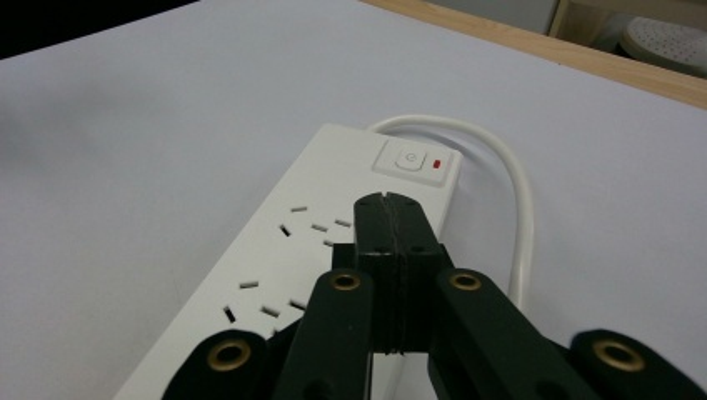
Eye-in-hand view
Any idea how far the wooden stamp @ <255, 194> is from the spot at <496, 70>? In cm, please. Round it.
Not in this picture
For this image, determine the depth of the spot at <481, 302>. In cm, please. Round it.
6 cm
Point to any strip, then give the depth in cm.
<275, 250>, 16 cm
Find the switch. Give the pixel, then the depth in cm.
<414, 159>, 19 cm
